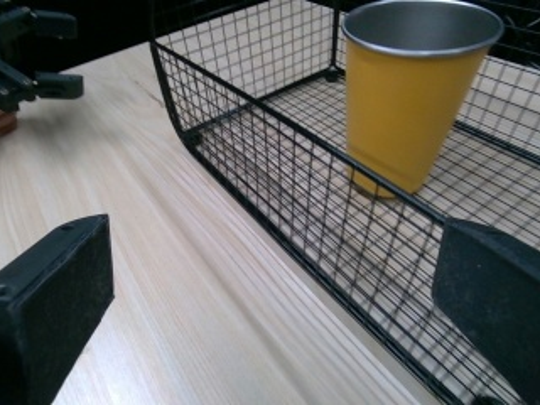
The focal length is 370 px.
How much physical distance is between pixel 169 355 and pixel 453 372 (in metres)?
0.153

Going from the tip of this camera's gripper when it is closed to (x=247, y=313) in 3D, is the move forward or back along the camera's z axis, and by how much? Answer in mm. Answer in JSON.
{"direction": "forward", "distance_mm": 114}

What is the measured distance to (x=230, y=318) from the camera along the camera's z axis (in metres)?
0.224

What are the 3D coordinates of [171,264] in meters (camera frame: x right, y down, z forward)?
(-0.070, 0.044, 0.254)

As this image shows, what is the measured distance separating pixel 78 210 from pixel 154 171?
0.073 metres

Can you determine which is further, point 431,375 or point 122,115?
point 122,115

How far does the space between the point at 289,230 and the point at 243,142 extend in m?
0.112

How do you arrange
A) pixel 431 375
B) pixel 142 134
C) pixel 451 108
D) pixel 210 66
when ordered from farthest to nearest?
pixel 210 66
pixel 142 134
pixel 451 108
pixel 431 375

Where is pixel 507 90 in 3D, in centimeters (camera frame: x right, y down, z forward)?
(23.2, -11.1, 38.3)

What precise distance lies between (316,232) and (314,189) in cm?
4.2

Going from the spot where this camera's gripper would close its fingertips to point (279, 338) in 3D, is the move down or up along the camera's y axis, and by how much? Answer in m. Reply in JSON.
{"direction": "down", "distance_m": 0.073}

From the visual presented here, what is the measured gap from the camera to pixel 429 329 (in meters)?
0.213

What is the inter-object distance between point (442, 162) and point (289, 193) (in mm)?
128

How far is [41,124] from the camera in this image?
0.400 m

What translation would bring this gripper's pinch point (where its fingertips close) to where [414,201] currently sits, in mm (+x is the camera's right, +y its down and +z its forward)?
(55, -7, 28)

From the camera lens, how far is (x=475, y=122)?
1.146 feet

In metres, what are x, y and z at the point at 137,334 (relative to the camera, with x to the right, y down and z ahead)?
(-0.081, 0.081, 0.218)

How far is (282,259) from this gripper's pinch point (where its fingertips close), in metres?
0.145

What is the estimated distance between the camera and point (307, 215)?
278 mm

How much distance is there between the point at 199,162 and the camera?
0.328 metres

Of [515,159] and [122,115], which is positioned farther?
[122,115]

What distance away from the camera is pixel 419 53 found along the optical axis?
19.1 cm

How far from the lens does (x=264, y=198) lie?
0.961 ft

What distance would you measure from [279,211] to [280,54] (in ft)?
0.957

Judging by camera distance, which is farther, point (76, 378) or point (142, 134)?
point (142, 134)

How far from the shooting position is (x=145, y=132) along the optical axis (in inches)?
14.70

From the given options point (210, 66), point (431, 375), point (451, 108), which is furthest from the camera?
point (210, 66)
